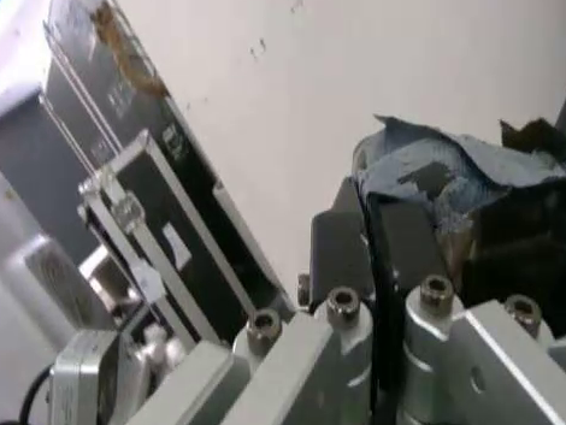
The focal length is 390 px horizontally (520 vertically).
### What's the z-distance of point x=282, y=136 from the camera?
A) 41.8cm
B) 68.4cm
C) 112.0cm
B

### Next: depth of point x=90, y=190 minus depth of point x=183, y=33.
A) 207.6cm
B) 95.0cm
C) 19.9cm
D) 43.5cm
D

### Estimate the camera's range to point x=466, y=53.
A) 40.2cm
B) 18.5cm
A

### Tell me if point x=172, y=259 is farther away than point x=416, y=113.
A) No
B) Yes
B

### Less than 24cm between the lens and point x=342, y=106?
A) Yes
B) No
B

